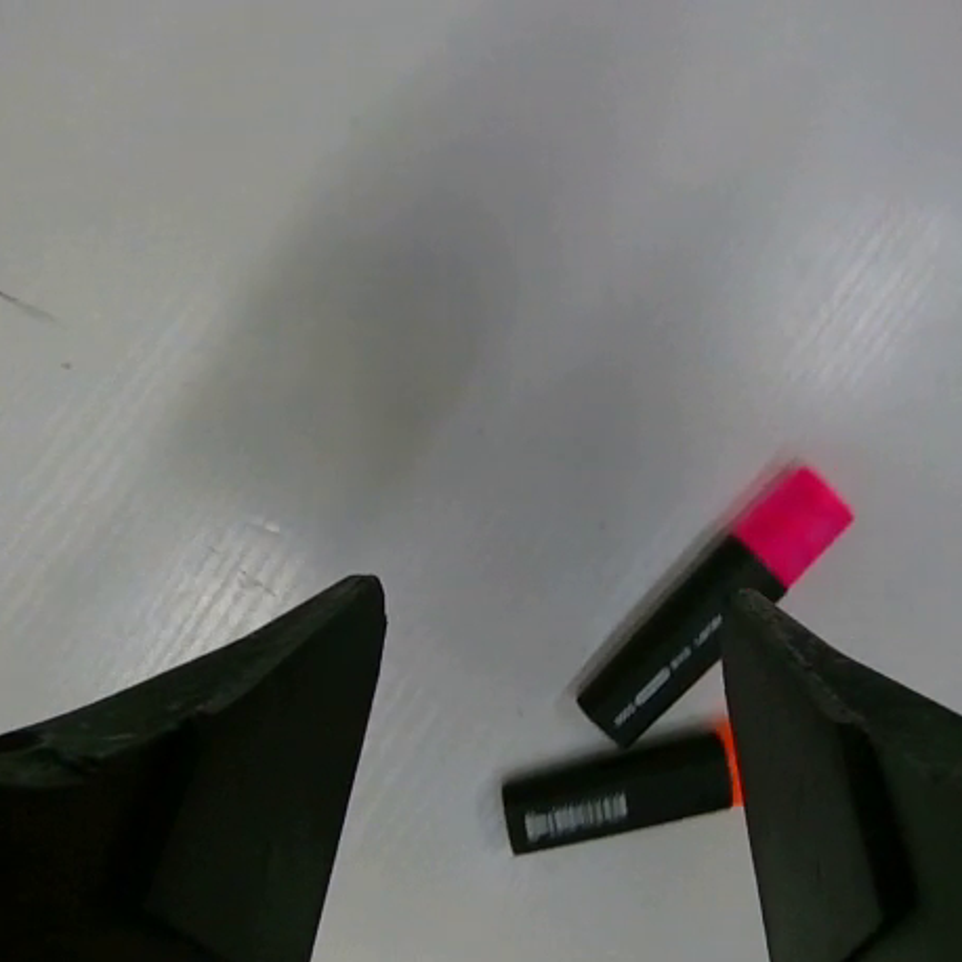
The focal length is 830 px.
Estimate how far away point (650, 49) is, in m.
0.237
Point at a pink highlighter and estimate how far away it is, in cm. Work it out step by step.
Position in the image: (799, 515)
Edge pixels: (600, 725), (827, 485)
Size in the image = sqrt((827 - 600)^2 + (725 - 485)^2) = 330 px
Physical size: about 10.4 cm
Distance = focal length * physical size / size in the image = 830 * 10.4 / 330 = 26.2 cm
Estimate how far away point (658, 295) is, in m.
0.250
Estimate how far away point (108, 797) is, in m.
0.066
